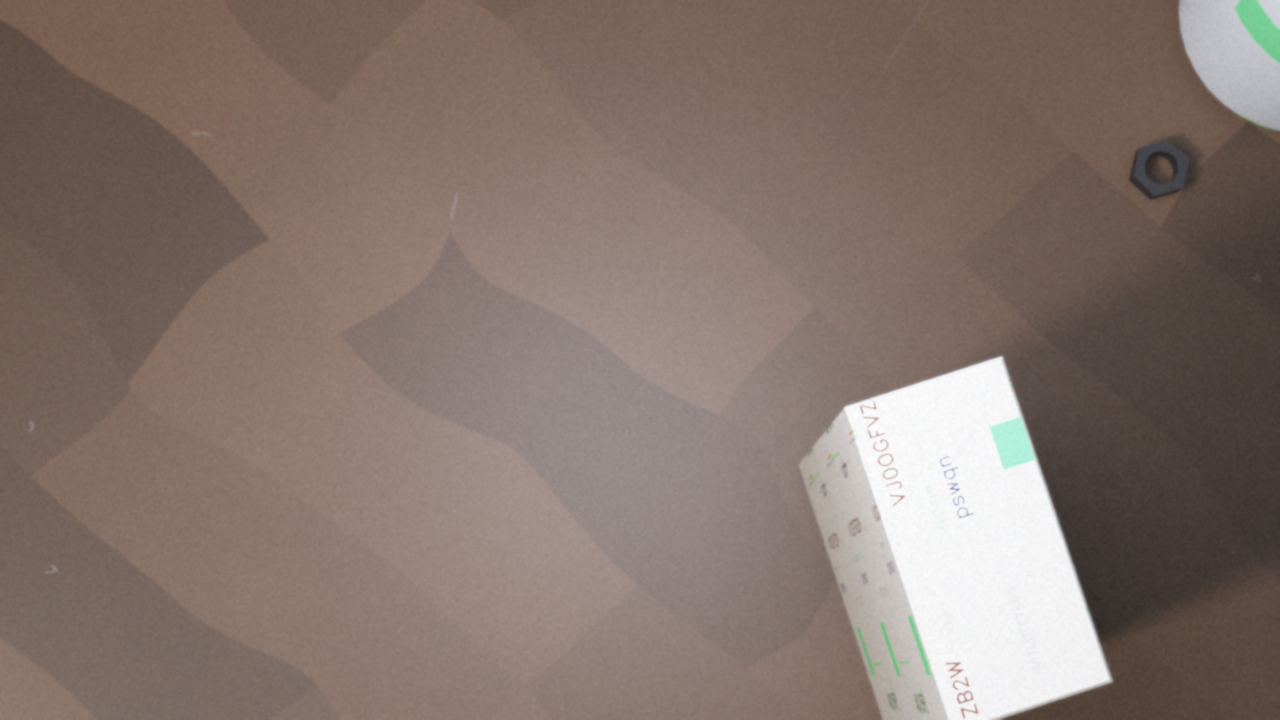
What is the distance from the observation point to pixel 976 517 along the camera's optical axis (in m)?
0.71

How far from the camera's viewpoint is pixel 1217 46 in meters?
0.87

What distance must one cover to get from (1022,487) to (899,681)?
0.353ft

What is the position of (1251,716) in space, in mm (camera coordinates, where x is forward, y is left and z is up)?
(889, -189, -110)

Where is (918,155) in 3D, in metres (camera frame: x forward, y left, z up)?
(0.908, -0.088, 0.065)

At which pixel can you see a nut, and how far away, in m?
(1164, 152), 0.901 m

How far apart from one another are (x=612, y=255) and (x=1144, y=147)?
0.17 m

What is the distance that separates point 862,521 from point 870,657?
0.12m

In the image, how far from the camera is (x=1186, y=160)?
0.90 m

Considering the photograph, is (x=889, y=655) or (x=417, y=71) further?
(x=417, y=71)

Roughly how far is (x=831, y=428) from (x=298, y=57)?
0.25m

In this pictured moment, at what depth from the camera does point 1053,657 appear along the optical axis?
0.70 metres

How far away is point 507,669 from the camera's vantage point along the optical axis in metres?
0.89

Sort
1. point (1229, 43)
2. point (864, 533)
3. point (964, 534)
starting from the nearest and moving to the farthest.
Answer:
point (964, 534)
point (864, 533)
point (1229, 43)

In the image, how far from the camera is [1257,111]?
89.1 centimetres

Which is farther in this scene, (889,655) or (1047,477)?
(1047,477)

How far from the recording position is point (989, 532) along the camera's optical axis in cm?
70.6

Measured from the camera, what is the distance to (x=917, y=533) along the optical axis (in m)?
0.71
